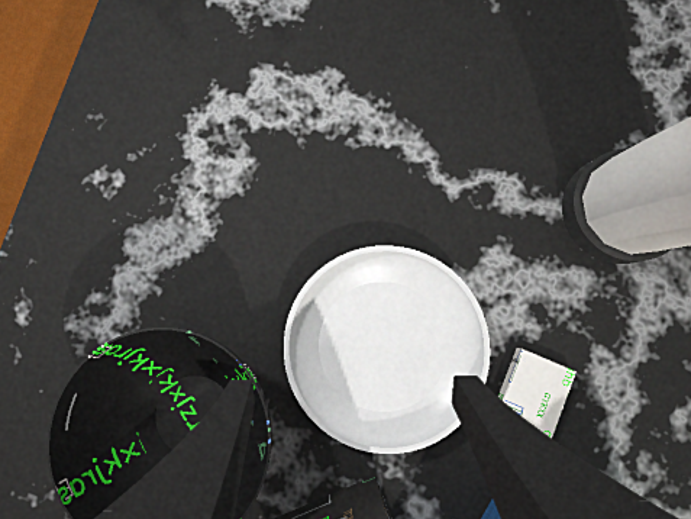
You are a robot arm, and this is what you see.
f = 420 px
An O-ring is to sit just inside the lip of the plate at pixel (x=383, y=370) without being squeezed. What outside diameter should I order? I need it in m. 0.148 m.
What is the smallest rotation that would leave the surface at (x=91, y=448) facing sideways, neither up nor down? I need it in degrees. 26°.
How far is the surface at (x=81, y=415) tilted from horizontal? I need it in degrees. 70°.
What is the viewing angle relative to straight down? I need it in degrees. 8°.
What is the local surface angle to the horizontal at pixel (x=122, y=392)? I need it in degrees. 53°.
